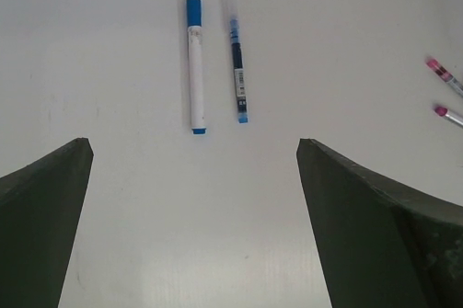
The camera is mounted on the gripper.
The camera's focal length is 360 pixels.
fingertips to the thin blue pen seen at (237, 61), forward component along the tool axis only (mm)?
198 mm
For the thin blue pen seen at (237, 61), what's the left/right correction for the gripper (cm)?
right: 4.7 cm
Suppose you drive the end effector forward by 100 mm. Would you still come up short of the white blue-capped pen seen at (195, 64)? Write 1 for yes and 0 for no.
1
